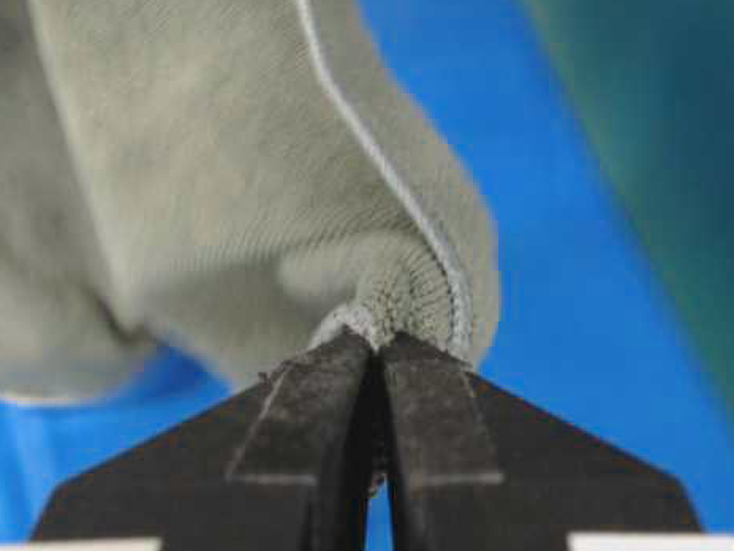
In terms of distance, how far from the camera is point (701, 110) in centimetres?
62.7

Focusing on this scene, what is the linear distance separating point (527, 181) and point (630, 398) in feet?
0.573

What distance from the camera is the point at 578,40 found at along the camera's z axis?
0.750 meters

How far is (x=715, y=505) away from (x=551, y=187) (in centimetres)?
24.5

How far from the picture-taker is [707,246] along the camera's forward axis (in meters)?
0.658

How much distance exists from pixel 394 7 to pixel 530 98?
0.133 m

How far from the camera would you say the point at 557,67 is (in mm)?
785

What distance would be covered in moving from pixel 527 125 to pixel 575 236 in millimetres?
100

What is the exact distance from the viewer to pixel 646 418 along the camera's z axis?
63.5 centimetres

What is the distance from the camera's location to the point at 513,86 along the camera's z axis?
774 millimetres

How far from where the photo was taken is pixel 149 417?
0.599 metres

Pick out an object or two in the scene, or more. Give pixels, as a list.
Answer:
- towel (209, 121)

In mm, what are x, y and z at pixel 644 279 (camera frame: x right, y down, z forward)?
(187, 3, 690)

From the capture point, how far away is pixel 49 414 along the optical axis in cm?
59.9

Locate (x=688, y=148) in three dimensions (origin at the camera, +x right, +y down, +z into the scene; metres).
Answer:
(0.204, -0.081, 0.649)
